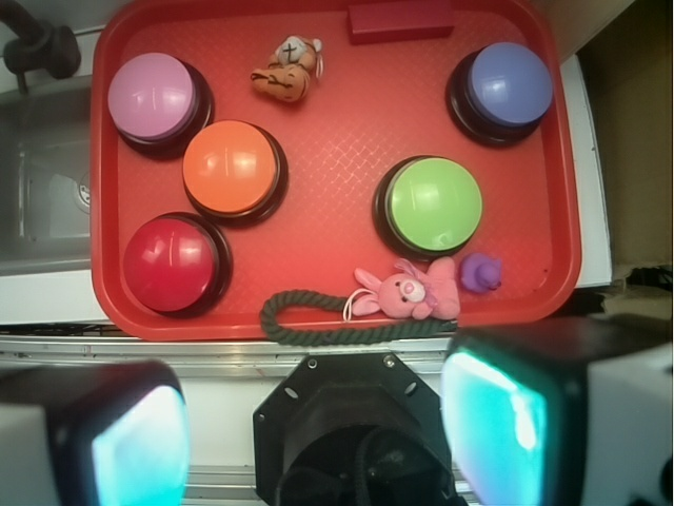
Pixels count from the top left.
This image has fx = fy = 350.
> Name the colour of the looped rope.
The looped rope is a dark greyish green.
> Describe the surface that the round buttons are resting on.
The buttons are resting on a red tray with a raised rim and rounded corners.
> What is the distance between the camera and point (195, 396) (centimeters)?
~28.7 centimetres
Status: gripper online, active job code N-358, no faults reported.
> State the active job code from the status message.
The active job code is N-358.
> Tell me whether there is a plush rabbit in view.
Yes, there is a plush rabbit in view.
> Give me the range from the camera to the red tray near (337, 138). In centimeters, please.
~29.4 centimetres
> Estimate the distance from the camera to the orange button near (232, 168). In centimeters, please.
~26.1 centimetres
